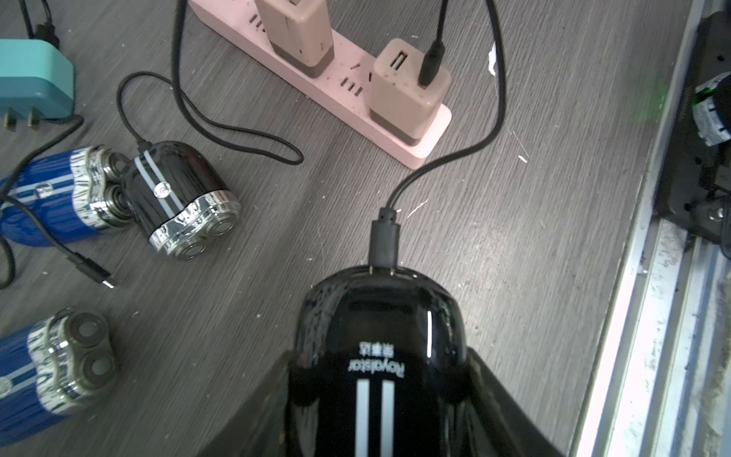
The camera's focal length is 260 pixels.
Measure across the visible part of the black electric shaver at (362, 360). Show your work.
Actual size ≈ 5.0 cm
Edges: (293, 360), (467, 361)
Size in pixels = √((467 - 293)² + (361 - 360)²) = 174 px
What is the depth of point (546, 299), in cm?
19.2
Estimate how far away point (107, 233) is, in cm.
17.3
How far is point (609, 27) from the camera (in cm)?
24.5
